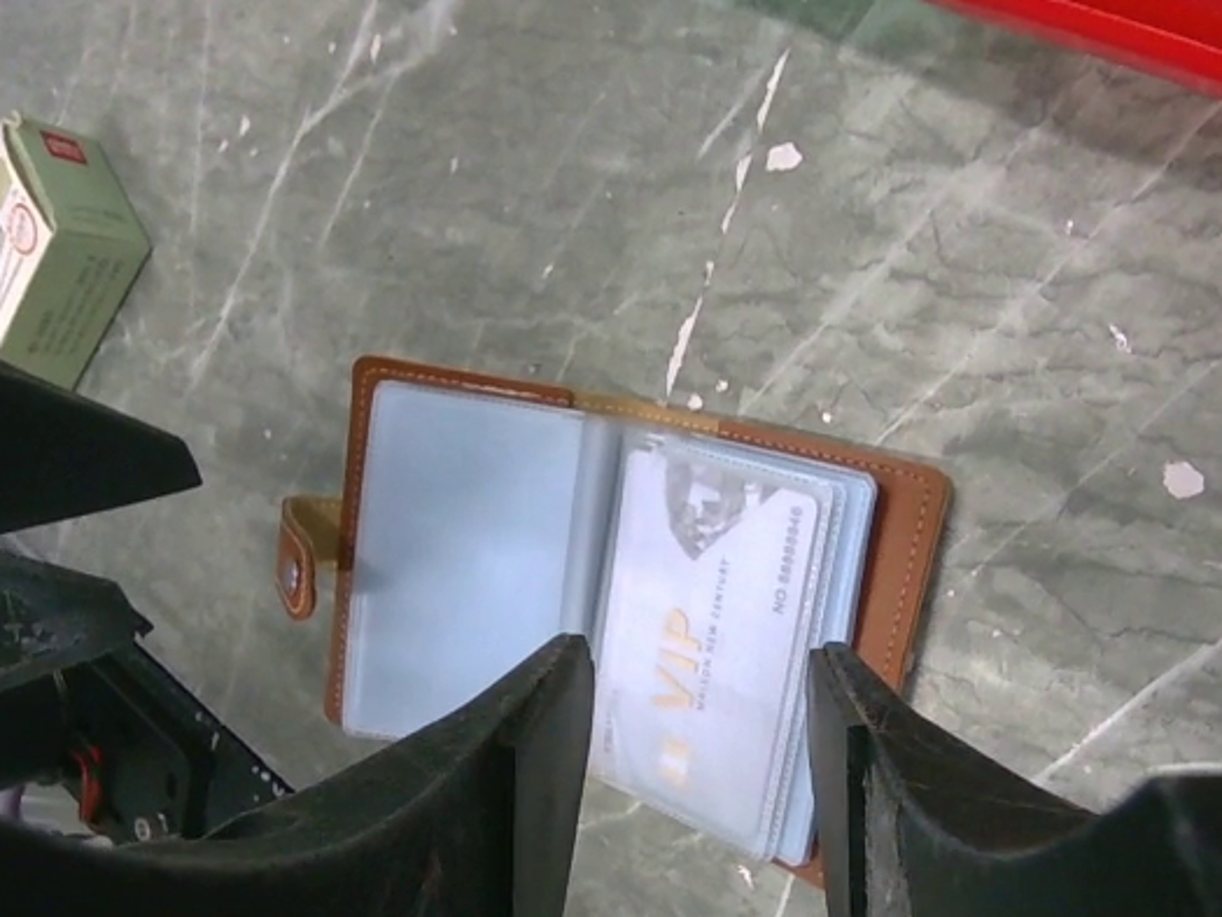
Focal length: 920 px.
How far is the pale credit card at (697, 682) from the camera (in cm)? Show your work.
True size ≈ 8.9 cm
Endpoints: (680, 814), (727, 465)
Size in pixels = √((727 - 680)² + (814 - 465)²) = 352 px
Distance from the camera = focal length × true size / size in pixels = 920 × 8.9 / 352 = 23.3 cm
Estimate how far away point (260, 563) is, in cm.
32.6
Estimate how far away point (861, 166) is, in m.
0.200
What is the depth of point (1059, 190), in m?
0.181
